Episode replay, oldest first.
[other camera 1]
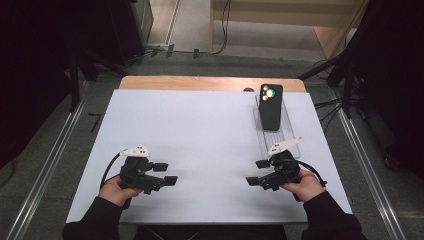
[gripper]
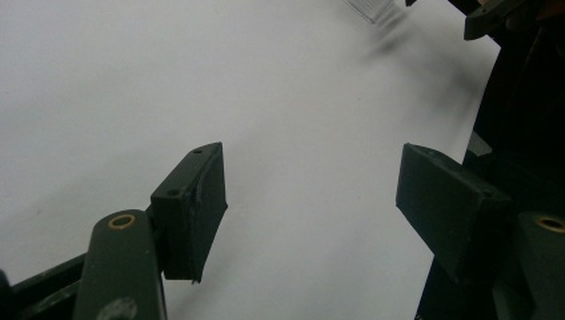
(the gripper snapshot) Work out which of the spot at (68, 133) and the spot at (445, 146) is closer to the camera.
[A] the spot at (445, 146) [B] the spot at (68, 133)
B
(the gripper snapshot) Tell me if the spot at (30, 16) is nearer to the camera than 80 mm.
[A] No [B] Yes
A
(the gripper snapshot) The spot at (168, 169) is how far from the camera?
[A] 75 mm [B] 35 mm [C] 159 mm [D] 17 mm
C
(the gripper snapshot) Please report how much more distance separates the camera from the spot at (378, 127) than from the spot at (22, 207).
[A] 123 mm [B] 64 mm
A
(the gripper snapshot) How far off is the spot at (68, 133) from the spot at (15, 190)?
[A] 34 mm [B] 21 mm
A
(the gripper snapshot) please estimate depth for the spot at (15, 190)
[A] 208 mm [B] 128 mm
B
